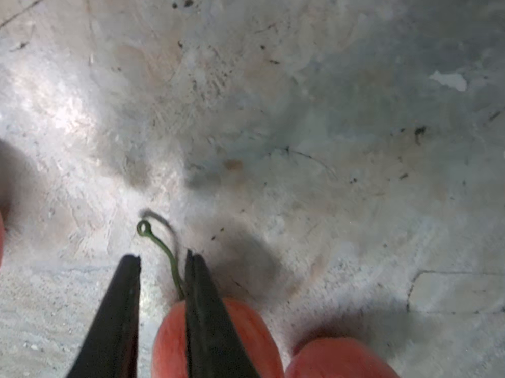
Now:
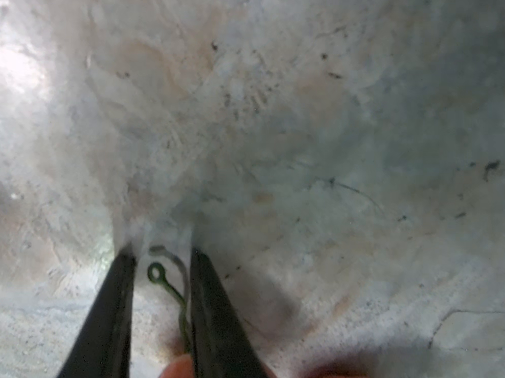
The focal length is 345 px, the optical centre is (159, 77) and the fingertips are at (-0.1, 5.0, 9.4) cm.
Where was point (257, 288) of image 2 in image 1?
[240, 249]
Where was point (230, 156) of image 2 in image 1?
[202, 130]
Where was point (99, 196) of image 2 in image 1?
[105, 167]
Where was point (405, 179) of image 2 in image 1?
[348, 145]
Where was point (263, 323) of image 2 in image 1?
[251, 285]
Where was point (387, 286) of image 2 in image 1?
[354, 246]
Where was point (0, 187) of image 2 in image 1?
[32, 163]
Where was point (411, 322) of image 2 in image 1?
[384, 283]
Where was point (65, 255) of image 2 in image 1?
[82, 220]
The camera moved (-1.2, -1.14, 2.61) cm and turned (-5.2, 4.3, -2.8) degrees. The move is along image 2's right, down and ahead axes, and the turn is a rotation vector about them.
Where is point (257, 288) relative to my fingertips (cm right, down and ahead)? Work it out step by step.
In image 1: (240, 249)
Lens distortion: small
With the camera's turn undone = (240, 249) rotated by (5.2, -4.3, 2.8) degrees = (203, 212)
Shift in y = 212 - 288 = -76 px
Pixels from centre = 212 - 77 = 135 px
Depth = (focal length × move down - pixels from centre × move ahead) / shift = (345 × (-1.14) - 135 × 2.61) / (-76) = (-393.3 - 352.35) / (-76) = -745.65 / (-76) = 9.8 cm
Right of the camera ≈ 2.8 cm
Down from the camera ≈ 5.6 cm
Offset = (right, down, depth) - fingertips = (2.8, 5.6, 9.8) - (-0.1, 5.0, 9.4) = (2.9, 0.6, 0.4) cm
Would closing now pinch that exact spot? maybe
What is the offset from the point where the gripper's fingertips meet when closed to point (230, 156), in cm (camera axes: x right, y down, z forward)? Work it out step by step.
In image 1: (202, 130)
Lens distortion: small
With the camera's turn undone = (202, 130) rotated by (5.2, -4.3, 2.8) degrees = (174, 99)
Shift in y = 99 - 156 = -57 px
Pixels from centre = 99 - 77 = 22 px
Depth = (focal length × move down - pixels from centre × move ahead) / shift = (345 × (-1.14) - 22 × 2.61) / (-57) = (-393.3 - 57.42) / (-57) = -450.72 / (-57) = 7.9 cm
Right of the camera = (x - centre x) × depth / focal length = (230 - 159) × 7.9 / 345 = 1.6 cm
Down from the camera = (y - centre y) × depth / focal length = (156 - 77) × 7.9 / 345 = 1.8 cm
Offset = (right, down, depth) - fingertips = (1.6, 1.8, 7.9) - (-0.1, 5.0, 9.4) = (1.7, -3.2, -1.5) cm
Would closing now pinch that exact spot? no
